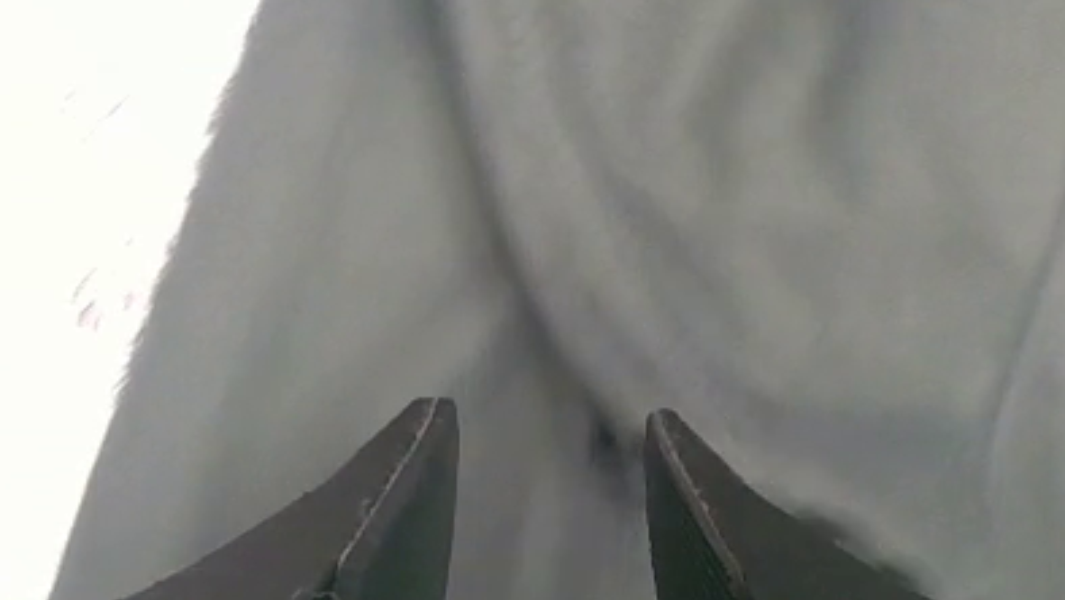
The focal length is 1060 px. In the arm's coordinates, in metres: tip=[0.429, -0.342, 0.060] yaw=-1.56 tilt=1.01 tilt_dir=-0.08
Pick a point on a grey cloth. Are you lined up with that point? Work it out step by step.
Grey cloth: at (779, 39)
Spot straight below the gripper: (510, 429)
Offset right in the picture ~ 0.051 m
Offset up in the picture ~ 0.074 m
Picture right, in the arm's axes = (cos(yaw), sin(yaw)) = (cos(-1.56), sin(-1.56)) = (0.011, -1.000)
Picture up, in the arm's axes = (-sin(yaw), cos(yaw)) = (1.000, 0.011)
Move = offset right * picture right + offset up * picture up = 0.051 * (0.011, -1.000) + 0.074 * (1.000, 0.011) = (0.075, -0.050) m
Target = tip + move = (0.429, -0.342) + (0.075, -0.050) = (0.504, -0.392) m
Length of the move = sqrt(0.075**2 + (-0.050)**2) = 0.090 m
Lined up (within 0.02 m)? 0.090 >= 0.02, so no
